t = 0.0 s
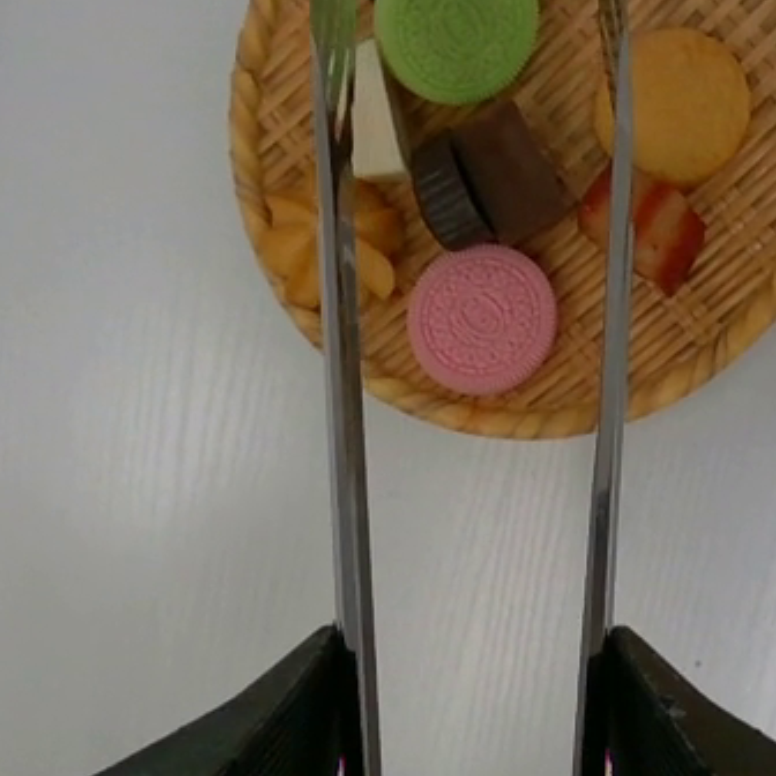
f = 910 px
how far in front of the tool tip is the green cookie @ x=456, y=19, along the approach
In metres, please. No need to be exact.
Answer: Around 0.17 metres
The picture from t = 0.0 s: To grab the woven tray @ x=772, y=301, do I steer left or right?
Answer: Right
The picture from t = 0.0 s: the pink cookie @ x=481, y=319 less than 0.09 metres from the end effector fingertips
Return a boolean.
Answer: False
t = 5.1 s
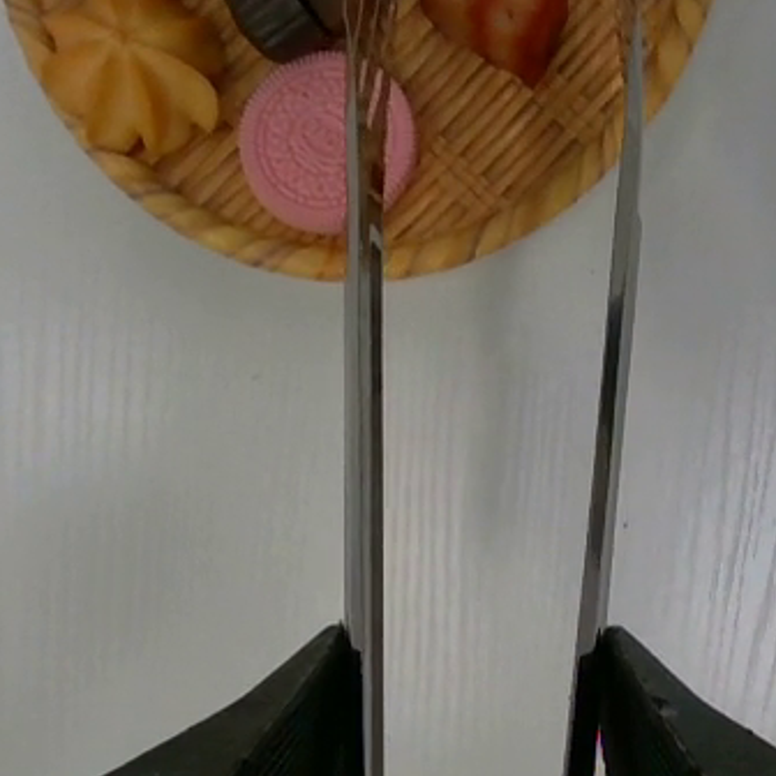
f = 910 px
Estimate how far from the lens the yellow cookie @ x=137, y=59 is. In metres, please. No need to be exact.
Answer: Around 0.21 metres
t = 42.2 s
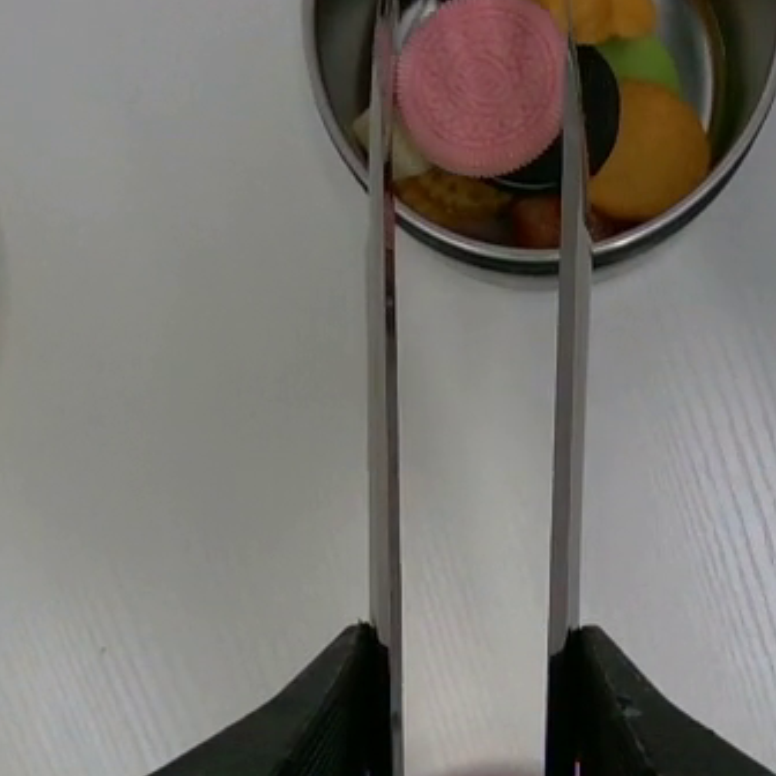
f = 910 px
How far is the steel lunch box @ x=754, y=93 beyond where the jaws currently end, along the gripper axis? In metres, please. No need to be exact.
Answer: Around 0.14 metres
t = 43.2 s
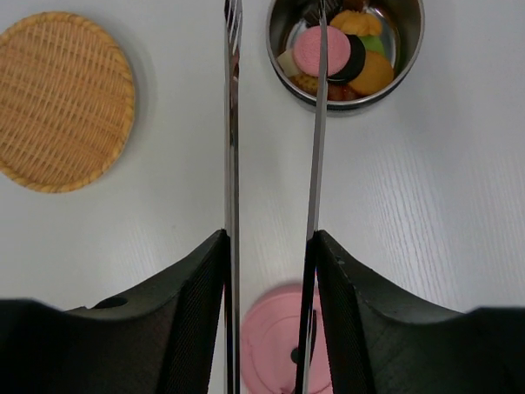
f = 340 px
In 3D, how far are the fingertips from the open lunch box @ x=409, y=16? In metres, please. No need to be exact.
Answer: Around 0.22 metres
